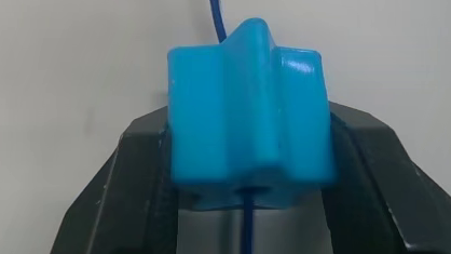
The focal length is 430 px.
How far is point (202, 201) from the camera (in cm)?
9.0
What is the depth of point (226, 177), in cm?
7.6
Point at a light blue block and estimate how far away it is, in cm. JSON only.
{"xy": [248, 106], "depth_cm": 7.7}
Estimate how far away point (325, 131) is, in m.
0.081
